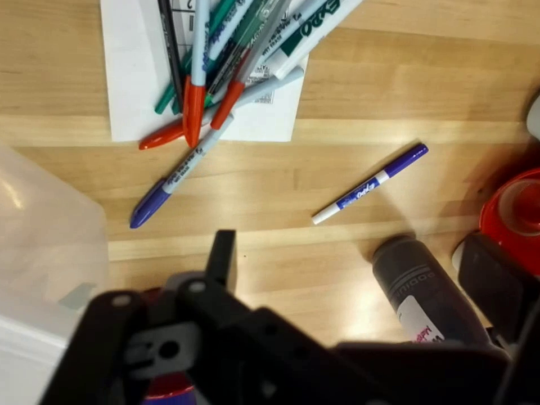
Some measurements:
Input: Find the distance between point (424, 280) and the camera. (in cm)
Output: 46.2 centimetres.
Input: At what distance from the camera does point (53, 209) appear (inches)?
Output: 13.3 inches.
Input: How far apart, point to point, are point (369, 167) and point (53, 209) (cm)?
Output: 29.7 centimetres.
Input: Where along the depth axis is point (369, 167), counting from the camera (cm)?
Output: 42.8 centimetres.
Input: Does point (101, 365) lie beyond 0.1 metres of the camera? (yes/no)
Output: No.
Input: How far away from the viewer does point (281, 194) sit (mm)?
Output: 420 millimetres.
